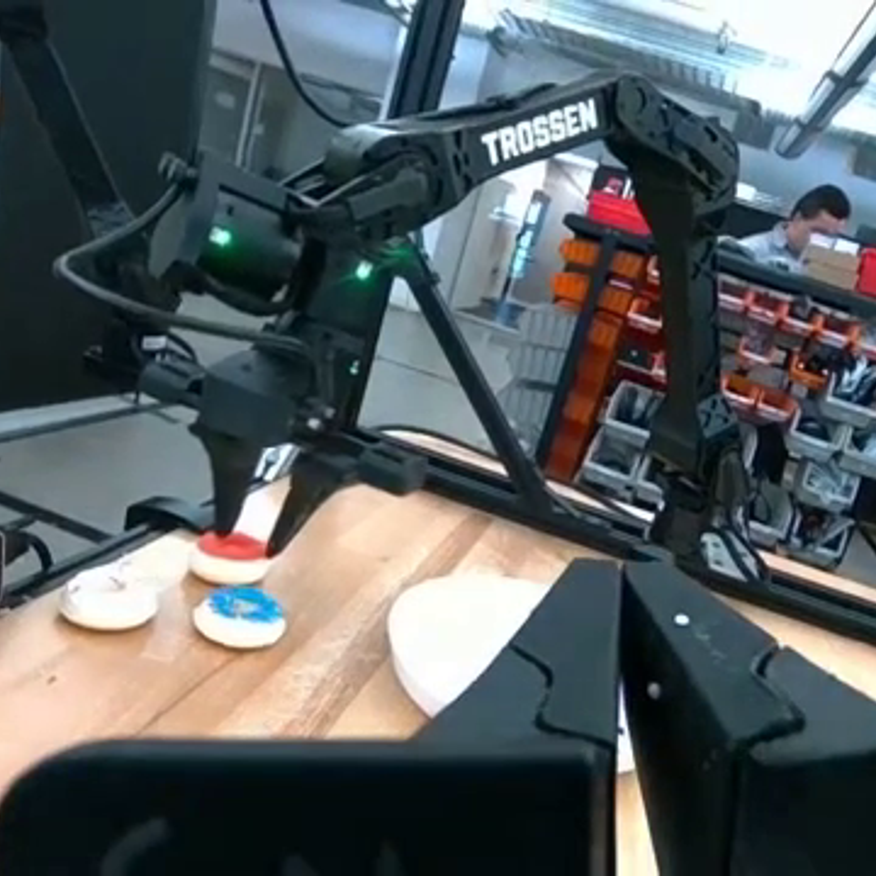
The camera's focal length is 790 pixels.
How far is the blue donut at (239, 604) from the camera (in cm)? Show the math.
Physical size ≈ 3.7 cm
Edge pixels: (210, 604), (278, 604)
Size in pixels = 278 − 210 = 68 px
Depth = focal length × physical size / size in pixels = 790 × 3.7 / 68 = 43.0 cm
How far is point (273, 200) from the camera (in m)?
0.438
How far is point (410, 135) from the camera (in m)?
0.454
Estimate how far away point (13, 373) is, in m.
2.522
